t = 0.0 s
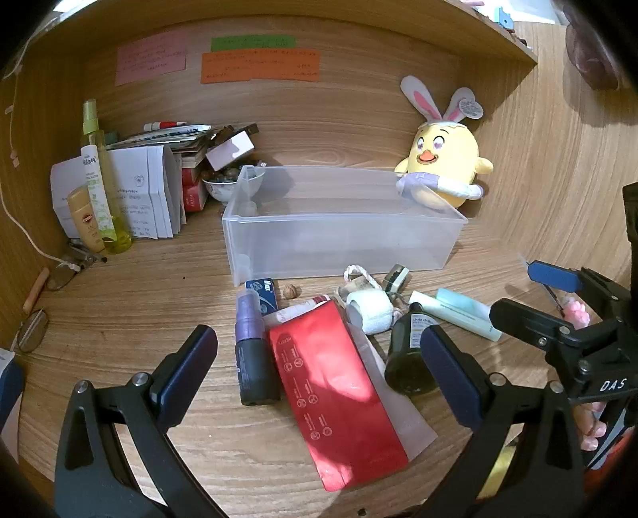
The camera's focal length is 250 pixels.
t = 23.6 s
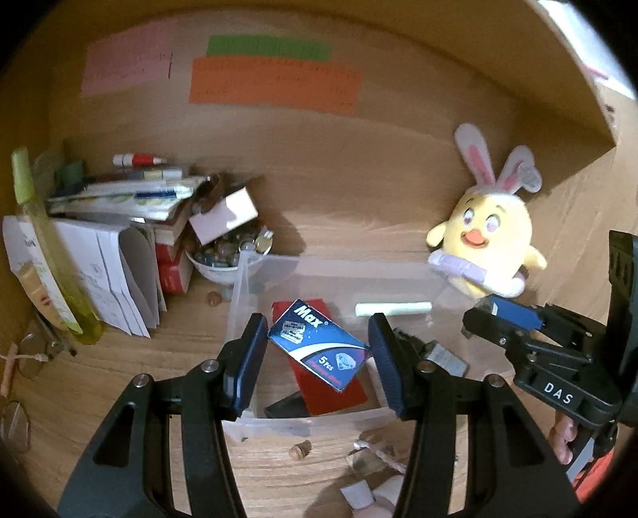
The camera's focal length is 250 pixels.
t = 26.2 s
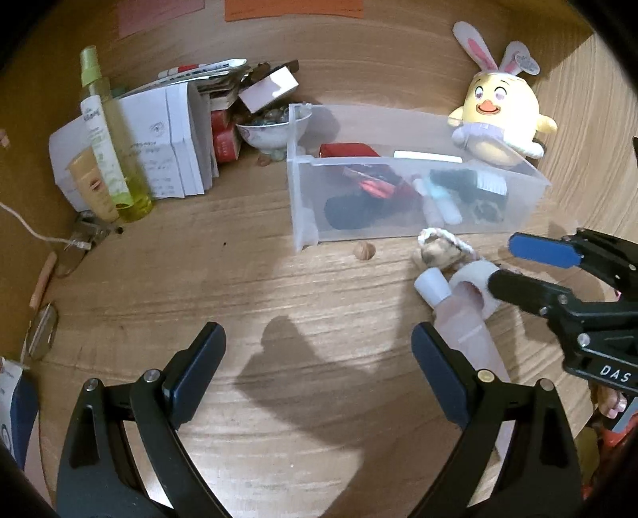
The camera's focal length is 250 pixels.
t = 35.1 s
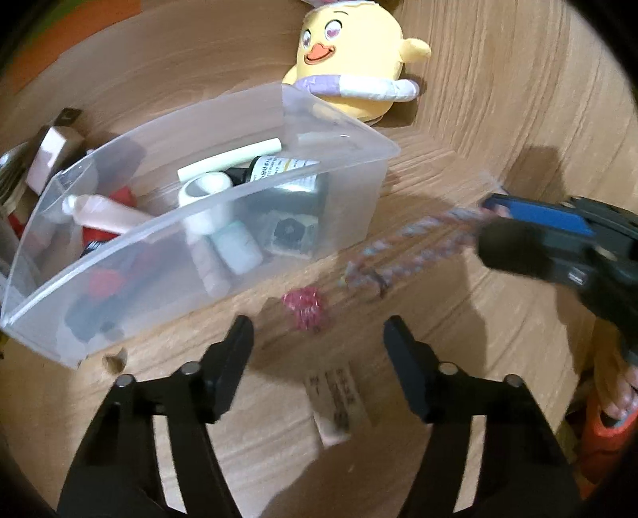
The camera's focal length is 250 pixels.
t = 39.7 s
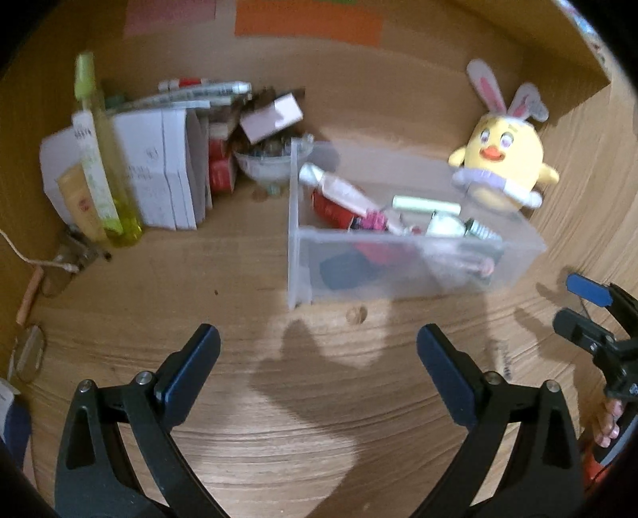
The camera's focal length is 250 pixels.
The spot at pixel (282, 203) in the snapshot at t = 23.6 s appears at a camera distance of 33.3 centimeters.
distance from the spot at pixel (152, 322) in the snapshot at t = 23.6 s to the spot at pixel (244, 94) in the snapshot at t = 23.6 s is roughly 28.0 centimeters
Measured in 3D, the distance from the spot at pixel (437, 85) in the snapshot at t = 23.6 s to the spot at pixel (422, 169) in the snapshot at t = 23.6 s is 14.0 centimeters.
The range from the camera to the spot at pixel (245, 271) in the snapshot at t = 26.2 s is 18.0 centimeters.
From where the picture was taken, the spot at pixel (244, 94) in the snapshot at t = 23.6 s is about 23.4 centimeters away.
